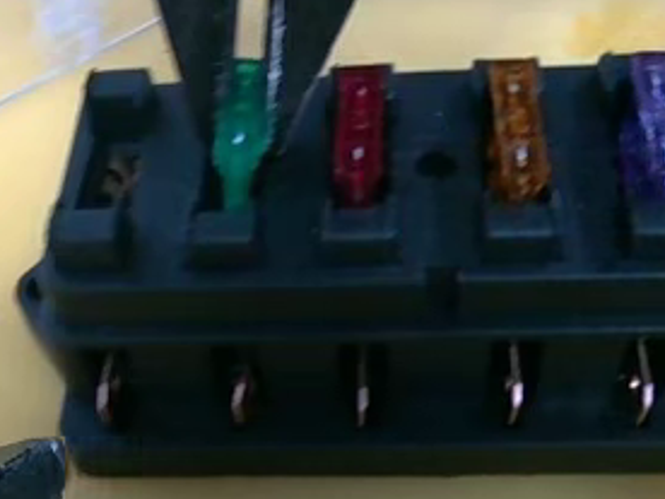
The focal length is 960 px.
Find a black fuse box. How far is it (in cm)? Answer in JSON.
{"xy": [444, 326], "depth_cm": 11.2}
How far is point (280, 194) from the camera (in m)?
0.114
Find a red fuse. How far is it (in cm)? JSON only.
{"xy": [357, 85], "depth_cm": 11.7}
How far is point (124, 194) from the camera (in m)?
0.114
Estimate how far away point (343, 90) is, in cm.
11.6
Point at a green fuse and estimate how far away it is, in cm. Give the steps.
Pixel: (239, 145)
Endpoints: (229, 210), (256, 61)
Span in the image = sqrt((256 - 229)^2 + (210 - 61)^2) = 151 px
Actual span: about 1.8 cm
Distance from the camera = focal length * actual span / span in the image = 960 * 1.8 / 151 = 11.4 cm
